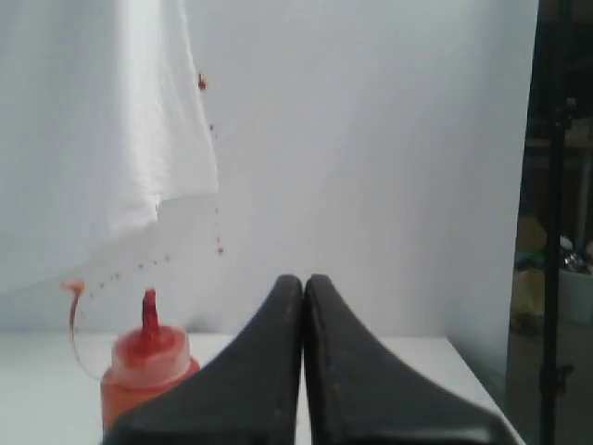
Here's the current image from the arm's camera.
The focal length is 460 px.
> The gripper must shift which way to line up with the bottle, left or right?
left
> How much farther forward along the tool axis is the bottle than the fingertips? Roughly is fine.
16 cm
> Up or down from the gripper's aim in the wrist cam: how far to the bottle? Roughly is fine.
13 cm down
